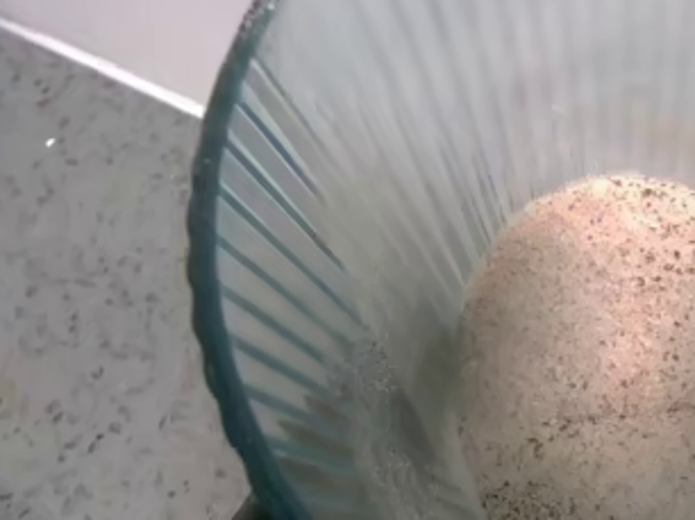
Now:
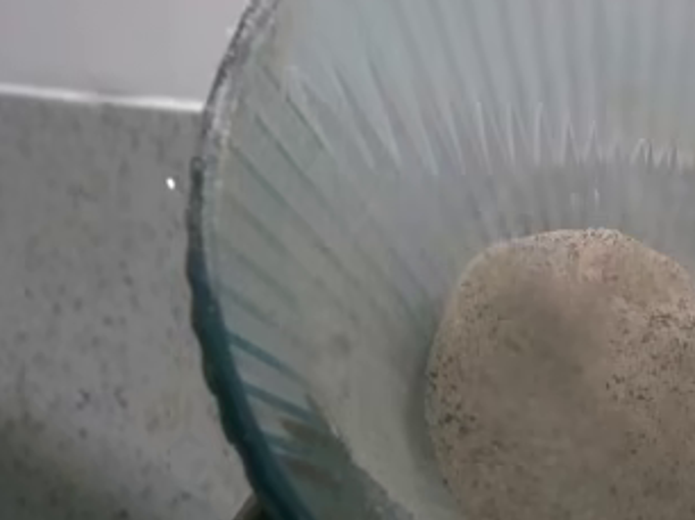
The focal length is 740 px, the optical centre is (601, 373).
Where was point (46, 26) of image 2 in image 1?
out of view
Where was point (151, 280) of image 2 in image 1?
[7, 246]
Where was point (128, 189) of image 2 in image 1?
out of view
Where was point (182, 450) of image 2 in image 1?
[10, 446]
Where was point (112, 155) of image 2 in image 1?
out of view
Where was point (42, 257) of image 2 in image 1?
out of view
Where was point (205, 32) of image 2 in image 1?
[144, 9]
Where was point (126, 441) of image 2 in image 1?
out of view
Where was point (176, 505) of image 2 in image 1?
out of view
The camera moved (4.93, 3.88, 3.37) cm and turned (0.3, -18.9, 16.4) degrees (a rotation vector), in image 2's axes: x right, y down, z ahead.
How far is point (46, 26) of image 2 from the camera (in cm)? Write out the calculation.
Same point in image 1: out of view, so can't triangulate
Depth ≈ 28.5 cm
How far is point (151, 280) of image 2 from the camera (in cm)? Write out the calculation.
Same point in image 1: (7, 246)
Lens distortion: too large to triangulate
Depth ≈ 27.0 cm
